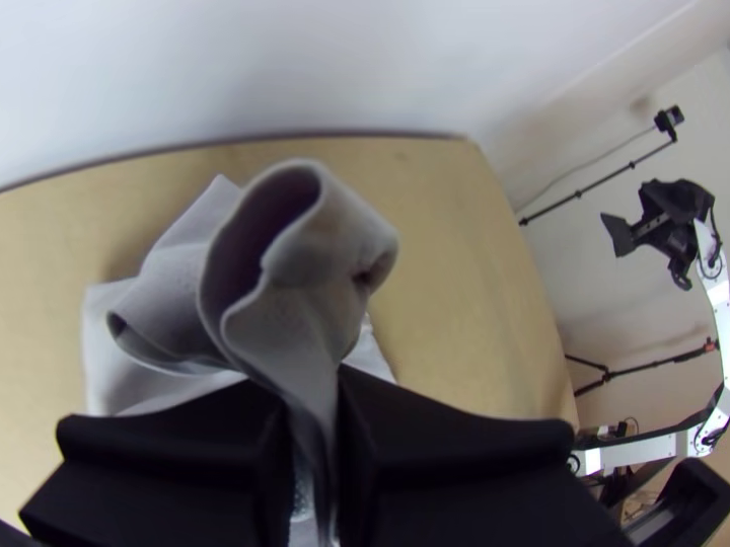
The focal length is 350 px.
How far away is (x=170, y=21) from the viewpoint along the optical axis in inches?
8.11

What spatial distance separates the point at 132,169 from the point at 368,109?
37.1 centimetres

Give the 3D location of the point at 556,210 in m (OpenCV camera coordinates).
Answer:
(0.926, -0.300, 1.486)

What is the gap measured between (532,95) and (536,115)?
0.173m

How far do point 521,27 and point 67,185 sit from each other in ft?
2.207

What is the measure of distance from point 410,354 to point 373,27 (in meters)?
0.416

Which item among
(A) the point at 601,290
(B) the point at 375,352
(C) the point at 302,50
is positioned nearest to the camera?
(C) the point at 302,50

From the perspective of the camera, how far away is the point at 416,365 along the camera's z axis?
0.464 metres

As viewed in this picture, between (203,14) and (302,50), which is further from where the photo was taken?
(302,50)

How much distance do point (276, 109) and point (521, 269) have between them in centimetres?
58.3

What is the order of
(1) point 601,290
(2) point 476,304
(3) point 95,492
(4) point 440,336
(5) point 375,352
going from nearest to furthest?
(3) point 95,492, (5) point 375,352, (4) point 440,336, (2) point 476,304, (1) point 601,290

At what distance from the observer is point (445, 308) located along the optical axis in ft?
1.741

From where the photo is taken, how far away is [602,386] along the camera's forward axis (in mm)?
1587

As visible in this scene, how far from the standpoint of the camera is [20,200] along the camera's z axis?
228mm

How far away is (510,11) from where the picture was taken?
371 millimetres

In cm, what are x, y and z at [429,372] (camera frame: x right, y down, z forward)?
(9.3, 13.8, 47.5)

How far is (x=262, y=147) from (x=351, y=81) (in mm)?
155

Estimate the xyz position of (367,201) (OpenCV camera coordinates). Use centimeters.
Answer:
(0.5, -10.5, 50.2)

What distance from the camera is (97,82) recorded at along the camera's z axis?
215 millimetres

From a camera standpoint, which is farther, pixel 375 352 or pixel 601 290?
pixel 601 290

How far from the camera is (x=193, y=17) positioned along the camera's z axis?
0.215 meters

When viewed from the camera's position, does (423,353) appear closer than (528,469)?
No

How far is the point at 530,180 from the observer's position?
152.1 cm
